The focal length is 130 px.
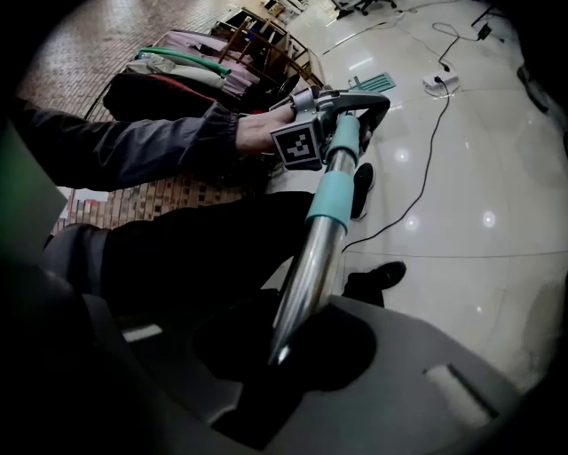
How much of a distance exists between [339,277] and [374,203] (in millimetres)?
437

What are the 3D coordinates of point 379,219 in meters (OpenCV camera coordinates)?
(0.450, -0.021, 0.567)

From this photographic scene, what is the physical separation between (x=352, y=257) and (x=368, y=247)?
3.86 inches

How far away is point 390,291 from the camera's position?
0.47m

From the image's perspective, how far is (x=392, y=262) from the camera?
1.601 feet

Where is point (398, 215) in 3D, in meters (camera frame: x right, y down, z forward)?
(0.512, -0.040, 0.505)

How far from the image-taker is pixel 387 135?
0.54 metres

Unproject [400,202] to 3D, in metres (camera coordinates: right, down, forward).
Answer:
(0.527, -0.101, 0.499)

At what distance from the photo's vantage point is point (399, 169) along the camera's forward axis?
0.50 m

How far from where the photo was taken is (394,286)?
0.46m

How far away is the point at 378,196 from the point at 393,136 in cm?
35.1

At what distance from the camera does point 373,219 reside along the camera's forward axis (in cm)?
58.9

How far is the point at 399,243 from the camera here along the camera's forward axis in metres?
0.49

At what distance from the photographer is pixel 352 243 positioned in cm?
65.5

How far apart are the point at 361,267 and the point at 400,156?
586 mm

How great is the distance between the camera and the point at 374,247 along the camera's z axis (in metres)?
0.57
